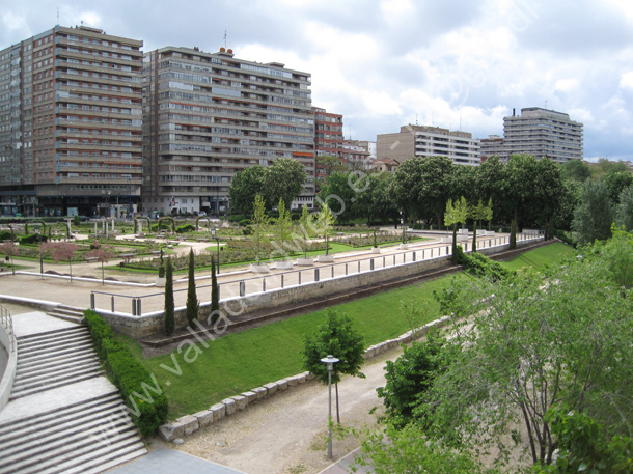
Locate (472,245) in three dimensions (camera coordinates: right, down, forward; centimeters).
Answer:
(1303, 69, 4422)

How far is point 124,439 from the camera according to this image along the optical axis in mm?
15062

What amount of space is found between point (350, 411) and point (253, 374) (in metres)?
3.91

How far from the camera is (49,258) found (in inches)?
1398

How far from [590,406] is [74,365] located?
1537 centimetres

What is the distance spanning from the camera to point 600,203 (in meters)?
49.8

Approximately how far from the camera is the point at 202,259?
110ft

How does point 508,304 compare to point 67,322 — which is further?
point 67,322

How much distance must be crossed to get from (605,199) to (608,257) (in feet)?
115

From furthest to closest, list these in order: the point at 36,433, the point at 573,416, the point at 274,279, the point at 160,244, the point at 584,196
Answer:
the point at 584,196 → the point at 160,244 → the point at 274,279 → the point at 36,433 → the point at 573,416

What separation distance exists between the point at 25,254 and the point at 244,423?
27.8m

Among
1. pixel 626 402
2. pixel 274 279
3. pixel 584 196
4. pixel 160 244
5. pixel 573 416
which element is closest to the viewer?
pixel 573 416

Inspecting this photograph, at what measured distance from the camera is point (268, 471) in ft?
45.6

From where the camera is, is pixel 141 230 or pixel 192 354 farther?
pixel 141 230

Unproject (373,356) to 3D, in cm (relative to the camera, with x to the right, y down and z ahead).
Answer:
(248, 524, 2328)

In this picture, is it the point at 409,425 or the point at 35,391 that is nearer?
the point at 409,425

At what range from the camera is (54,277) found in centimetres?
2798

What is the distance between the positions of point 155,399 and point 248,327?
7346 millimetres

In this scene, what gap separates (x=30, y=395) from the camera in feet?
51.9

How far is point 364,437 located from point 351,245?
31384mm

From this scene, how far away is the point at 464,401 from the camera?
10.7 metres

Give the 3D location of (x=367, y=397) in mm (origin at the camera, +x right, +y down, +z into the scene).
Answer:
(1812, 5675, 18703)

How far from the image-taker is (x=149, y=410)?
1524cm
